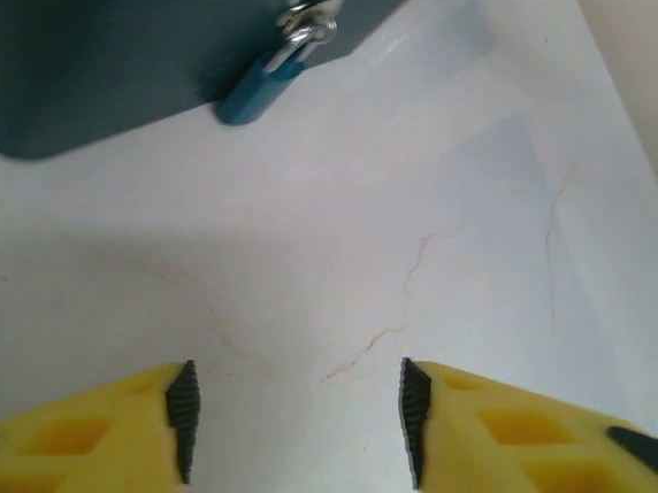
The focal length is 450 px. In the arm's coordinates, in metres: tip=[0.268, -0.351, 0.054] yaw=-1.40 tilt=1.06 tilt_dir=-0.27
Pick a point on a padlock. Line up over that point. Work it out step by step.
Padlock: pixel (261, 85)
Where the gripper would land: (211, 397)
Offset right in the picture ≈ -0.002 m
Offset up in the picture ≈ 0.090 m
Picture right, in the arm's axes = (cos(yaw), sin(yaw)) = (cos(-1.40), sin(-1.40)) = (0.170, -0.985)
Picture up, in the arm's axes = (-sin(yaw), cos(yaw)) = (0.985, 0.170)
Move = offset right · picture right + offset up · picture up = -0.002 · (0.170, -0.985) + 0.090 · (0.985, 0.170) = (0.088, 0.017) m
New position = tip + move = (0.268, -0.351) + (0.088, 0.017) = (0.356, -0.334) m
Distance to move = √(0.088² + 0.017²) = 0.090 m
Lined up before moving (within 0.02 m)? 0.090 ≥ 0.02, so no
